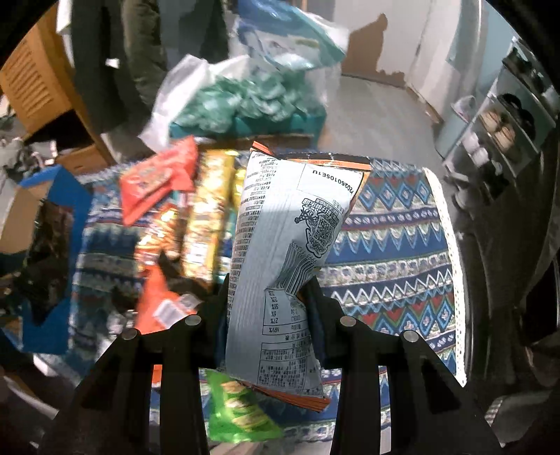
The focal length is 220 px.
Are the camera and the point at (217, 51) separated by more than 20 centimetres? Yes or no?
Yes

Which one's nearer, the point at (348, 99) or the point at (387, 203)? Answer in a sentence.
It looks like the point at (387, 203) is nearer.

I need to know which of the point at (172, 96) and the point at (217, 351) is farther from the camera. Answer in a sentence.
I think the point at (172, 96).

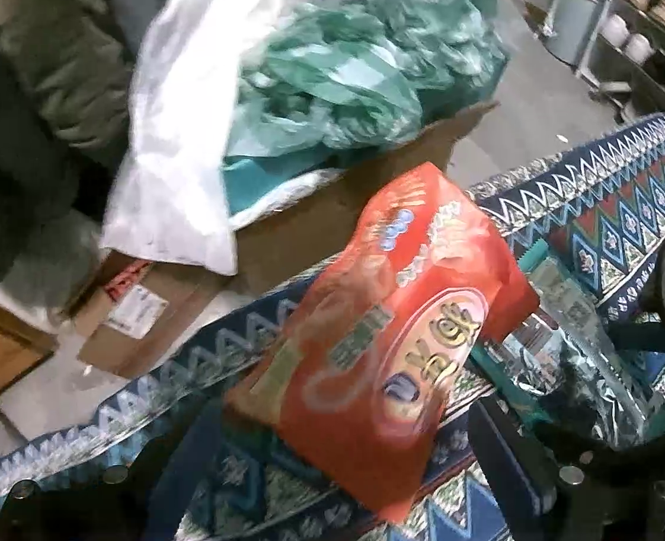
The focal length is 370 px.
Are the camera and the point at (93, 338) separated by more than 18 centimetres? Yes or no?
Yes

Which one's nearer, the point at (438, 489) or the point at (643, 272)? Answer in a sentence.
It looks like the point at (438, 489) is nearer.

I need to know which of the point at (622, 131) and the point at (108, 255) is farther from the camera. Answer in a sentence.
I think the point at (108, 255).

